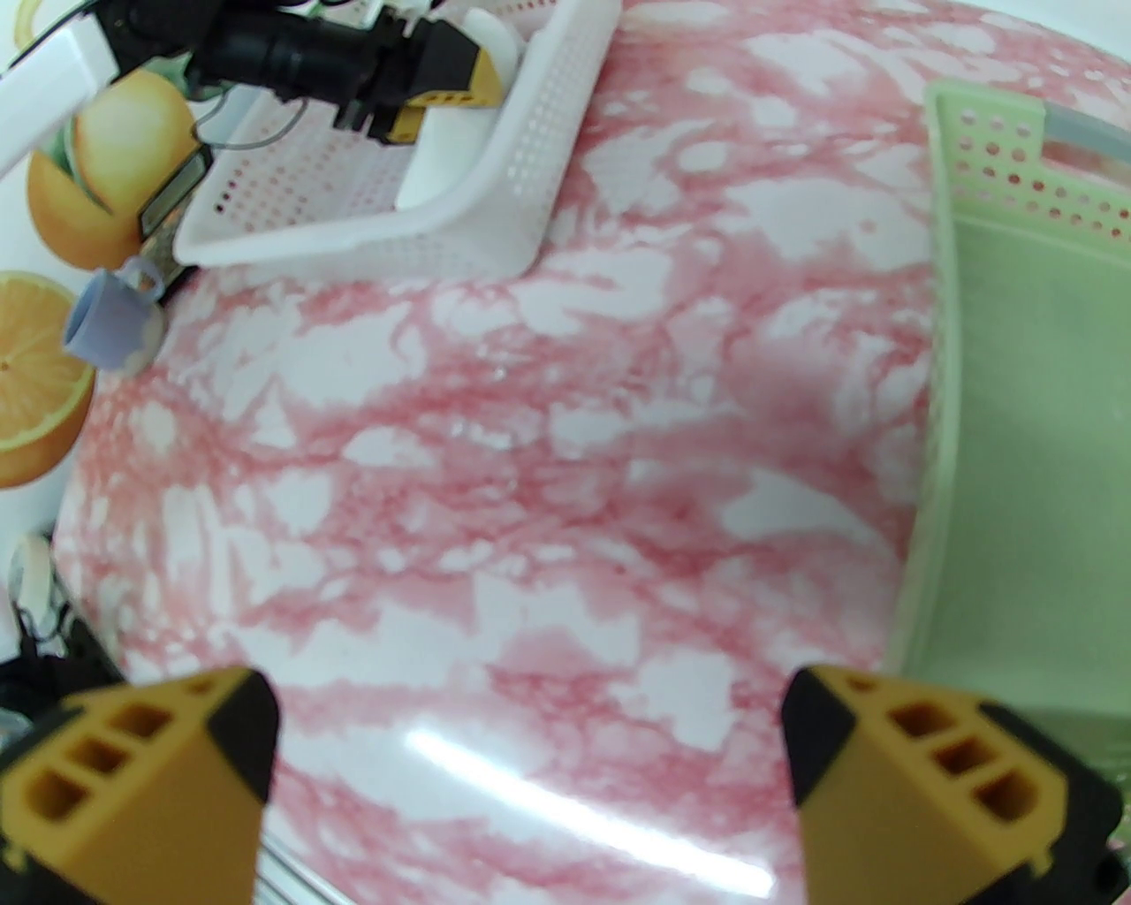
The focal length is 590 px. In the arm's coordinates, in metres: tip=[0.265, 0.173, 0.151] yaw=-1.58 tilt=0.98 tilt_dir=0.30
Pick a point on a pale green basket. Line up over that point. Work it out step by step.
Pale green basket: at (1017, 354)
Spot straight below the gripper: (690, 689)
Error right in the picture ≈ 0.174 m
Error up in the picture ≈ 0.114 m
Picture right, in the arm's axes = (cos(yaw), sin(yaw)) = (cos(-1.58), sin(-1.58)) = (-0.009, -1.000)
Picture up, in the arm's axes = (-sin(yaw), cos(yaw)) = (1.000, -0.009)
Move = error right · picture right + error up · picture up = 0.174 · (-0.009, -1.000) + 0.114 · (1.000, -0.009) = (0.112, -0.175) m
Goal = tip + move = (0.265, 0.173) + (0.112, -0.175) = (0.377, -0.002) m
Length of the move = √(0.112² + (-0.175)²) = 0.208 m
Lined up to begin with (within 0.02 m)? 0.208 ≥ 0.02, so no
